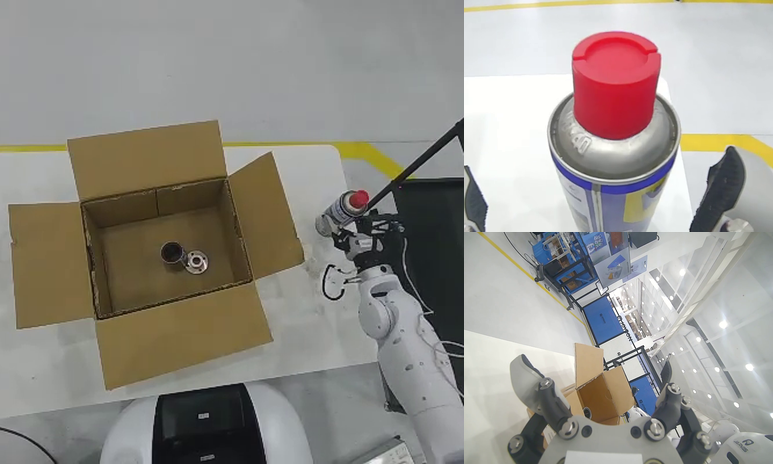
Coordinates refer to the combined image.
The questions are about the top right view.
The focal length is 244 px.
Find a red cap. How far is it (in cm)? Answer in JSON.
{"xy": [613, 83], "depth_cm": 8.1}
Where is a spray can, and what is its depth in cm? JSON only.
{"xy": [613, 171], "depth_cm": 10.2}
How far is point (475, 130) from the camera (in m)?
0.332
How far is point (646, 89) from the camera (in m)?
0.086
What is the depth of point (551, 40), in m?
1.656
